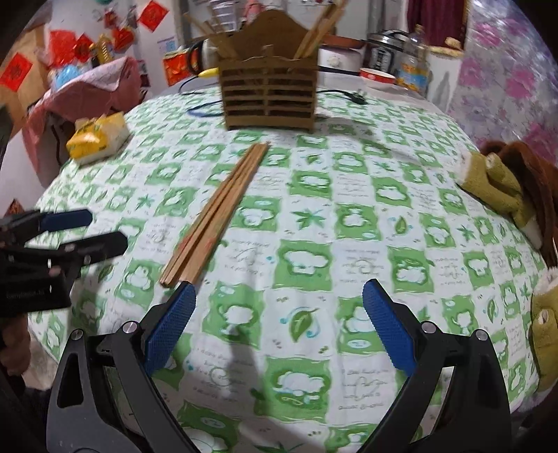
**How far is the point at (105,258) from me, looking through this camera? (in cm)**
10.2 cm

**From the camera, how far is the point at (236,51)? (in cm)**
25.5 cm

**Tell me if the point at (372,82) is beyond 25 cm from the camera.**
Yep

**Checking: how far is the point at (334,120) from the point at (105,258)? (in cm)**
36.6 cm

